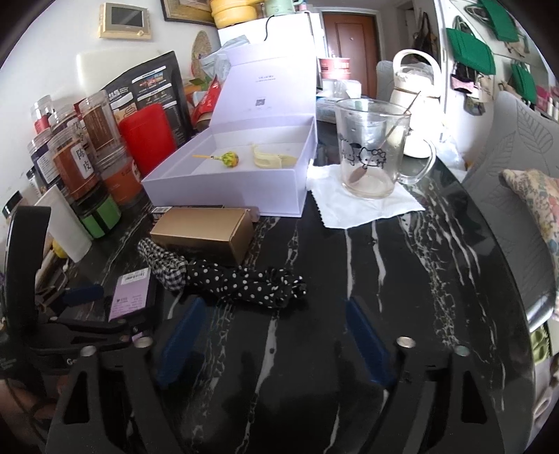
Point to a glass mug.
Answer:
(374, 153)

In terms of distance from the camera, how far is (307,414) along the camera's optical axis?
10.4 cm

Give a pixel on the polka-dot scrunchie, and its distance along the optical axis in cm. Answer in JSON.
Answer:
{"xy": [244, 282], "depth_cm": 16.1}

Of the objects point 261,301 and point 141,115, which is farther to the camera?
point 141,115

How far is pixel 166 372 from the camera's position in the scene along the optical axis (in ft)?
0.20

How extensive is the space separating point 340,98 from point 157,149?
417 millimetres

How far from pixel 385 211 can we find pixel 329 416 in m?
0.21

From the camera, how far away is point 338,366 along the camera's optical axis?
0.12m

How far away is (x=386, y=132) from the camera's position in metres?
0.17

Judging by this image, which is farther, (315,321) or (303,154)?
(303,154)

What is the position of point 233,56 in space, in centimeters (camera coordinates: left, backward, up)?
(10.6, -40.0, 47.0)

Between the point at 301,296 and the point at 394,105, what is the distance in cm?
24.1

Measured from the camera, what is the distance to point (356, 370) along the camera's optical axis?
0.12 meters

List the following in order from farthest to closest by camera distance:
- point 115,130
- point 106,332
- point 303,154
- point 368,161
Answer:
point 115,130, point 303,154, point 368,161, point 106,332

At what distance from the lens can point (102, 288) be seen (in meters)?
0.19

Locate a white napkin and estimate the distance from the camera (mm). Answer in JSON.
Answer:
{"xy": [360, 202], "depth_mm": 237}

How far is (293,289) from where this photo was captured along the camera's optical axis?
0.507 feet

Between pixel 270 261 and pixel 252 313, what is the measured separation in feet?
0.18

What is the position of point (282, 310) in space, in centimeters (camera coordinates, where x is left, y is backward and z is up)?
(-0.6, -16.3, -5.7)

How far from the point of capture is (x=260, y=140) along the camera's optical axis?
1.325 feet
